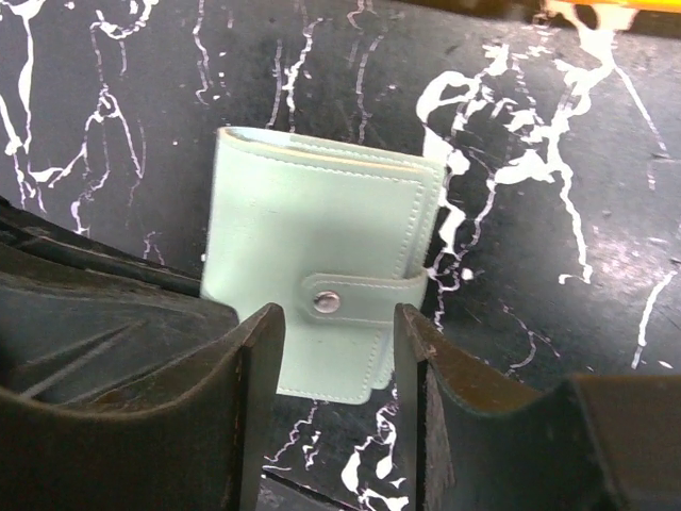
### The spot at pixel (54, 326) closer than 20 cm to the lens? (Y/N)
Y

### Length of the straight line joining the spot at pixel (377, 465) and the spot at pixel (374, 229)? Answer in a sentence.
It comes to 13.2 cm.

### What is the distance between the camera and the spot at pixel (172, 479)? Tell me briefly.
6.4 cm from the camera.

